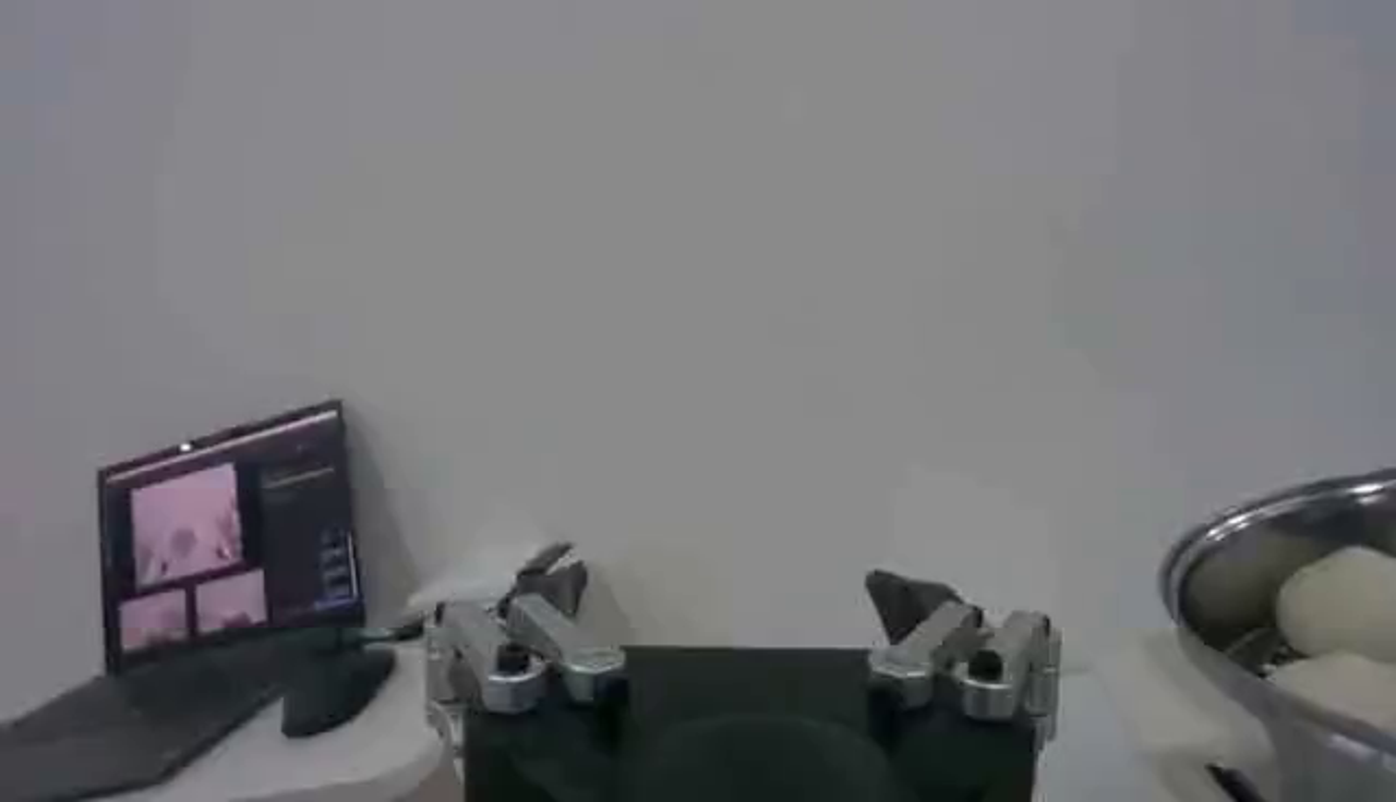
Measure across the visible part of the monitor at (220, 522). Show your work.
Physical size ≈ 24.6 cm
Endpoints: (204, 438), (244, 637)
Size in the image = √((244 − 204)² + (637 − 438)²) = 203 px
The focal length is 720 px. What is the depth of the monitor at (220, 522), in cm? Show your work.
Distance = focal length × physical size ÷ size in the image = 720 × 24.6 ÷ 203 = 87.3 cm
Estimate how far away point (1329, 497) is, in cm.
41.9
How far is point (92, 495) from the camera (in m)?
0.937
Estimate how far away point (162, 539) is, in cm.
87.7
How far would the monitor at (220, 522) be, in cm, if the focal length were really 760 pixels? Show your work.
Distance = focal length × physical size ÷ size in the image = 760 × 24.6 ÷ 203 = 92.1 cm
